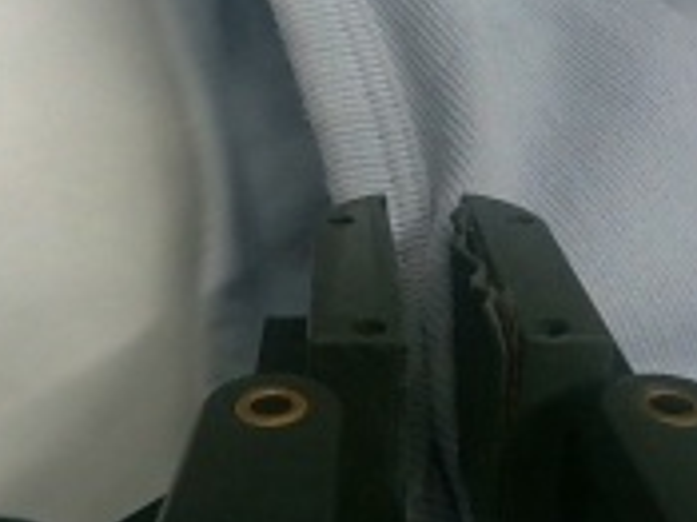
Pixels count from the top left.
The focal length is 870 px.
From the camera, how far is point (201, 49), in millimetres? Around 159 mm
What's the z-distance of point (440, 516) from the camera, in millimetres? Around 104 mm
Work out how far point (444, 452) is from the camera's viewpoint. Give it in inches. Around 4.0 in
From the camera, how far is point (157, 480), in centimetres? Around 12.6 cm
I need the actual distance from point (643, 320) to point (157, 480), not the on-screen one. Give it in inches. Around 3.5 in
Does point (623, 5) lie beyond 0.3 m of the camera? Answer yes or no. No
